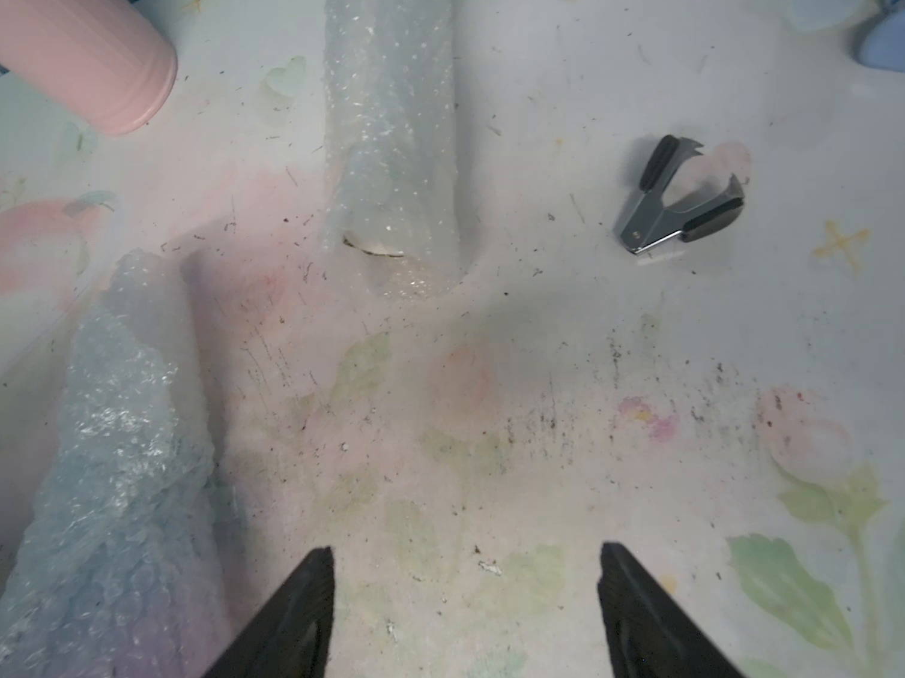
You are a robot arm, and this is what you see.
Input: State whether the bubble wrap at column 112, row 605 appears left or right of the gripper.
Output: left
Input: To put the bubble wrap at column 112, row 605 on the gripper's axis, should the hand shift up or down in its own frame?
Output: down
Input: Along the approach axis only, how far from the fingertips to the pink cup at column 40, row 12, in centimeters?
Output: 24.7
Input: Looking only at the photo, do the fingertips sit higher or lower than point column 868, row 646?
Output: higher
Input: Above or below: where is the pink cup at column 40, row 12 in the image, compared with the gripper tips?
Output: above
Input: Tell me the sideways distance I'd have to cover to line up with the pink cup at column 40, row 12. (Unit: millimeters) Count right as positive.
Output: -264
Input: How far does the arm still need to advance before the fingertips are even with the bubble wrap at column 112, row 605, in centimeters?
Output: 3.8
